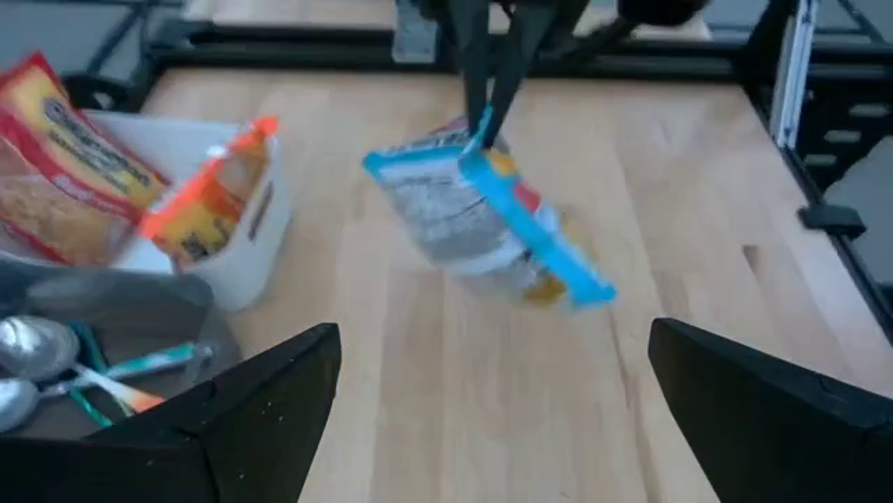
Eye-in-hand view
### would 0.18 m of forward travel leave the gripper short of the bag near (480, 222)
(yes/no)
no

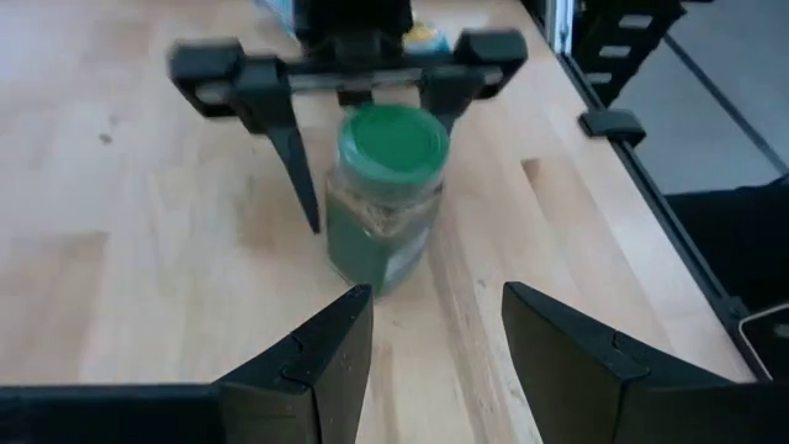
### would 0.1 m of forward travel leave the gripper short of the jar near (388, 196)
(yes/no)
no

